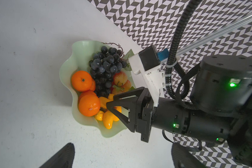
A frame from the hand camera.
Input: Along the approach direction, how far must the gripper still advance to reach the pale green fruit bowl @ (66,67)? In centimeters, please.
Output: 12cm.
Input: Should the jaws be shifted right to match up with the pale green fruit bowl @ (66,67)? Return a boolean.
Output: False
